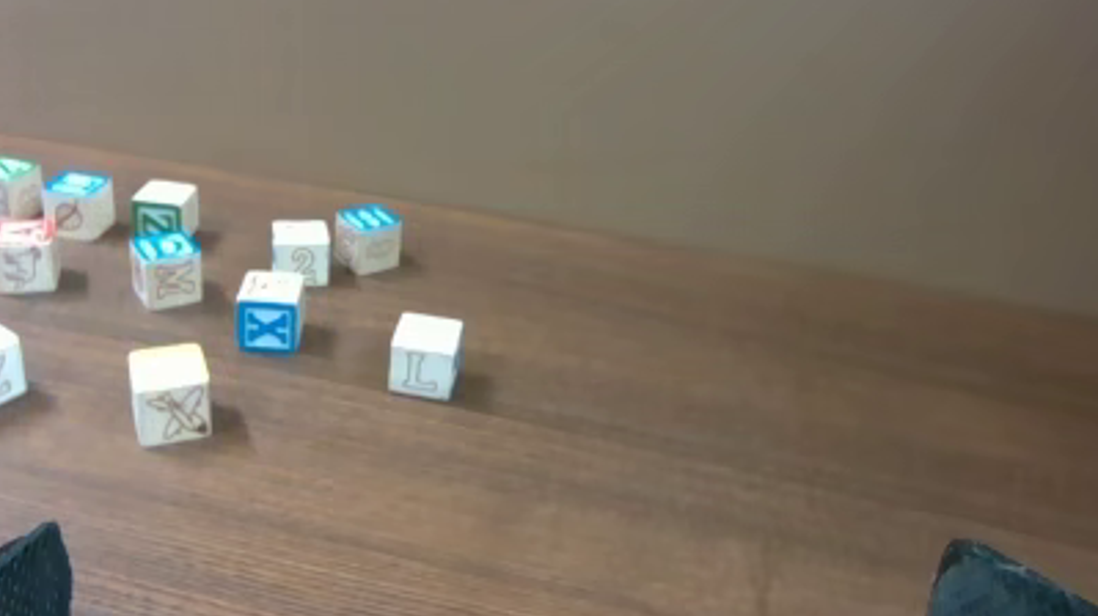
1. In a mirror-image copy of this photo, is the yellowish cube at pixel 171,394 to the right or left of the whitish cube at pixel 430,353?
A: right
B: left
A
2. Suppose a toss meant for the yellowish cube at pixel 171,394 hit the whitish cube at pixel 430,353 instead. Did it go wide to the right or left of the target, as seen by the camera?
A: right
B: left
A
